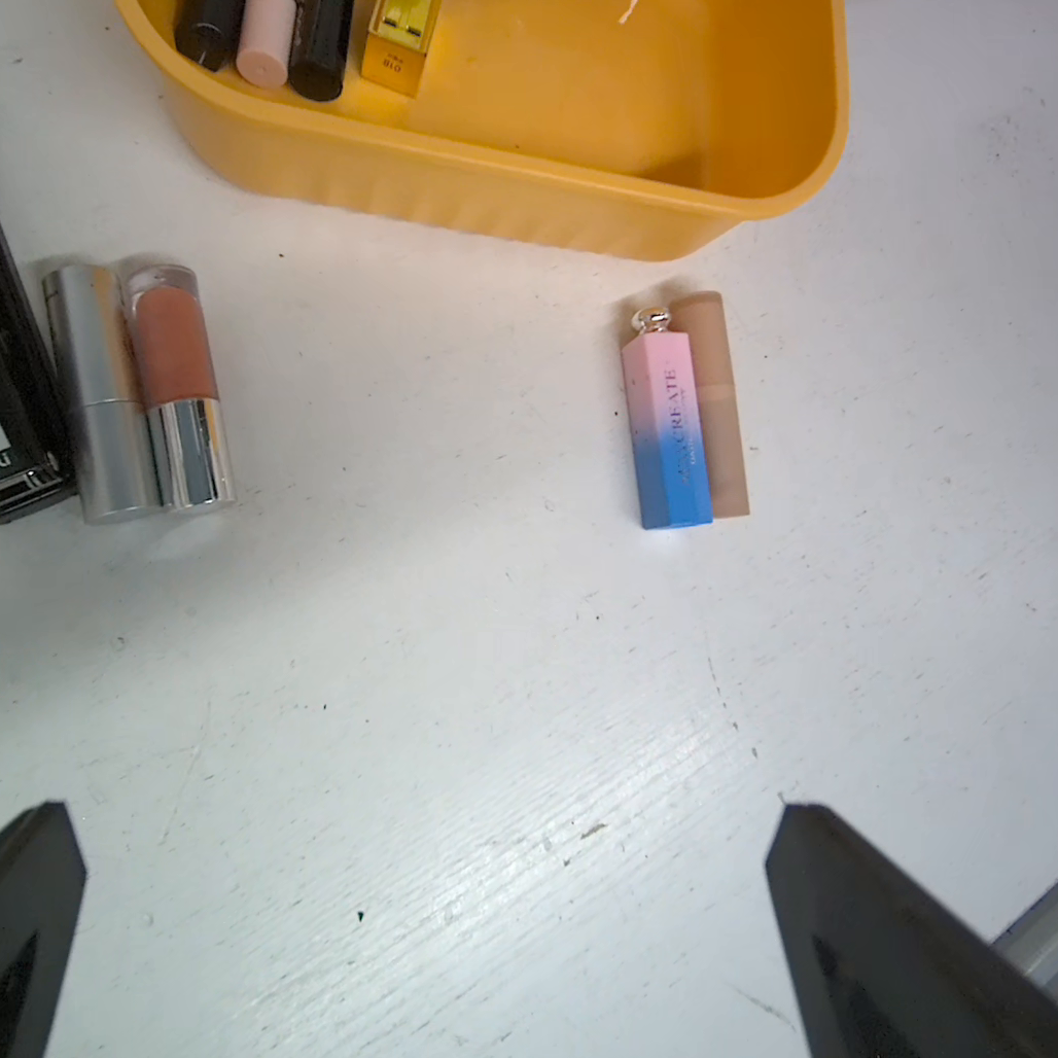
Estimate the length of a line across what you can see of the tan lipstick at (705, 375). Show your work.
True size ≈ 8.3 cm
Edge pixels: (694, 292), (726, 517)
Apparent size = √((726 − 694)² + (517 − 292)²) = 227 px
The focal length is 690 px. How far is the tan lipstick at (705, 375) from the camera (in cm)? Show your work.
Distance = focal length × true size ÷ apparent size = 690 × 8.3 ÷ 227 = 25.2 cm
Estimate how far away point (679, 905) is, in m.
0.246
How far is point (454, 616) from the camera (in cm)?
24.5
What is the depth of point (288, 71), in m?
0.250
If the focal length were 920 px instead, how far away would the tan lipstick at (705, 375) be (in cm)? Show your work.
Distance = focal length × true size ÷ apparent size = 920 × 8.3 ÷ 227 = 33.6 cm
